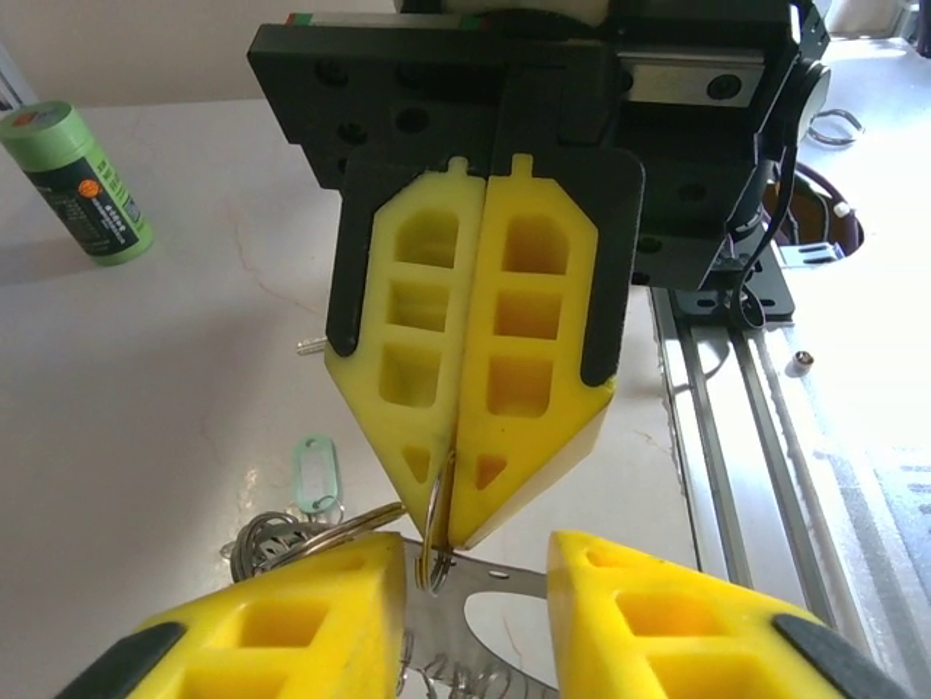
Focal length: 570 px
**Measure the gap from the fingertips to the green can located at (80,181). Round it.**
42 cm away.

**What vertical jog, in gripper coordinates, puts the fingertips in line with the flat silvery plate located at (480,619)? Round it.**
Move the gripper 14 cm down.

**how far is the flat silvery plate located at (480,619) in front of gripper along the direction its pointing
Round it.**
Approximately 10 cm.

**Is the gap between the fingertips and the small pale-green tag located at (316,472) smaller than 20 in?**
Yes.

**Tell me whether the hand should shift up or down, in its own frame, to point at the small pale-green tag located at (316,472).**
Move down.

